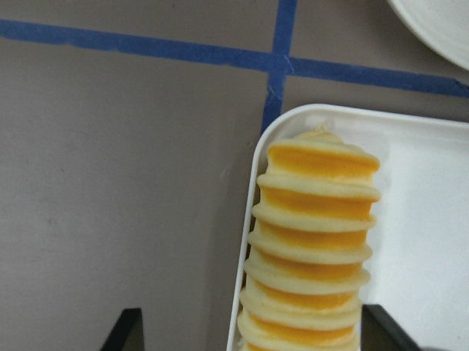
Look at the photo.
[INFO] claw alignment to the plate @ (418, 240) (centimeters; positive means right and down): [10.7, -2.0]
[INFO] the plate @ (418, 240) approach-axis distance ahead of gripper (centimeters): 6.1
